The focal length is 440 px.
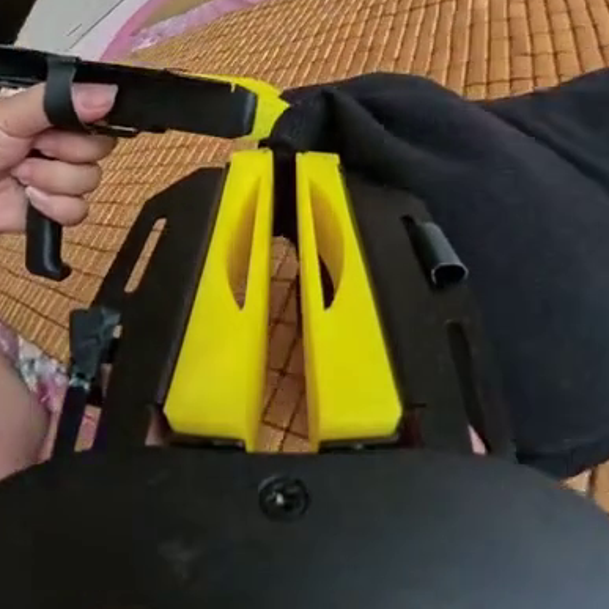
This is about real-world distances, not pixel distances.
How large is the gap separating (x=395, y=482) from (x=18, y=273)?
0.76m

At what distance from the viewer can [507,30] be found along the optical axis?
38.4 cm

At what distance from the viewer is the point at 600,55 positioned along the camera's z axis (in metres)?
0.31

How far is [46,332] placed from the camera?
1.683 ft

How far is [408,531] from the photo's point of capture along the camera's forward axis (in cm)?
5.3

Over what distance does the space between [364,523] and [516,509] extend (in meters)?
0.02

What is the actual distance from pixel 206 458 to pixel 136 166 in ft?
2.18

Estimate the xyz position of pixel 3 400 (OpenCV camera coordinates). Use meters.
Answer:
(-0.365, 0.146, 0.489)

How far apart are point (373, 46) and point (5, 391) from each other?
651mm

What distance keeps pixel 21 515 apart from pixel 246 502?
29 mm

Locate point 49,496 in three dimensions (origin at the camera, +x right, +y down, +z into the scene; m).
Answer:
(-0.032, 0.027, 0.052)

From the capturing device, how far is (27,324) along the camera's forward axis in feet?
1.79

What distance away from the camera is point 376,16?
519mm

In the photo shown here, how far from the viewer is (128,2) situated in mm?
1236

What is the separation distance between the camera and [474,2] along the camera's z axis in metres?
0.43

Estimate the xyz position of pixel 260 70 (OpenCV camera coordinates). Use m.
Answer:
(-0.068, -0.354, 0.607)

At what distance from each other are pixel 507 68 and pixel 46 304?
62.5 cm

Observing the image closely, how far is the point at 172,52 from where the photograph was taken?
2.865 ft
